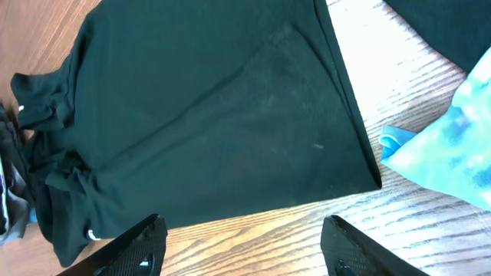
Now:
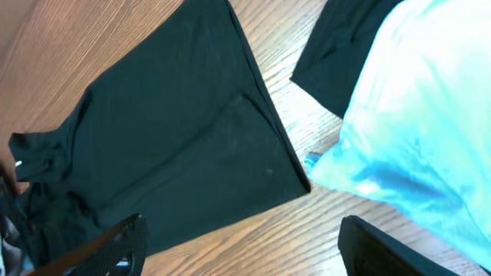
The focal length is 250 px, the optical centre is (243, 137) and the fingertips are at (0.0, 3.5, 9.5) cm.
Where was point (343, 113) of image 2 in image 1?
[472, 62]
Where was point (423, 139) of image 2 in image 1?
out of view
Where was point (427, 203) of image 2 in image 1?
out of view
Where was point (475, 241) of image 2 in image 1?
out of view
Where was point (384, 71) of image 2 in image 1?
out of view
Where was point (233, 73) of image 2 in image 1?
out of view
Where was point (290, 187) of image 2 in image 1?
[349, 175]
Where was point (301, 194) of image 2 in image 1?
[365, 188]
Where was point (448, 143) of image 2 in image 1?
out of view
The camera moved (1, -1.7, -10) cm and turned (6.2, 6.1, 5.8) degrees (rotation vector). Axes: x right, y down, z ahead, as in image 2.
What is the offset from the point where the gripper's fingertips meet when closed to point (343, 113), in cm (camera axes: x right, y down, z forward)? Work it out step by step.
In image 1: (472, 62)
Lens distortion: small
Corrected for the turn = (472, 62) rotated by (-6.2, -6.1, -5.8) degrees = (416, 77)
Parallax in x = 416 - 343 = 73 px
Pixels from centre = 416 - 243 = 173 px
Depth = (focal length × move right - pixels from centre × move ahead) / parallax = (250 × 1 - 173 × (-10)) / 73 = (250 - (-1730)) / 73 = 1980 / 73 = 27.1 cm
Right of the camera = (x - centre x) × depth / focal length = (343 - 243) × 27.1 / 250 = 10.8 cm
Down from the camera = (y - centre y) × depth / focal length = (113 - 137) × 27.1 / 250 = -2.6 cm
Offset = (right, down, depth) - fingertips = (10.8, -2.6, 27.1) - (0.0, 3.5, 9.5) = (10.8, -6.1, 17.6) cm
Between the fingers? no
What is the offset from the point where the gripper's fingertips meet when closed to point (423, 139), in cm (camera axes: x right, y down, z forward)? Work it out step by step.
In image 1: out of view, so can't triangulate
Depth ≈ 24.1 cm
Right of the camera ≈ 17.6 cm
Down from the camera ≈ 0.2 cm
Offset = (right, down, depth) - fingertips = (17.6, 0.2, 24.1) - (0.0, 3.5, 9.5) = (17.6, -3.3, 14.6) cm
Between the fingers? no
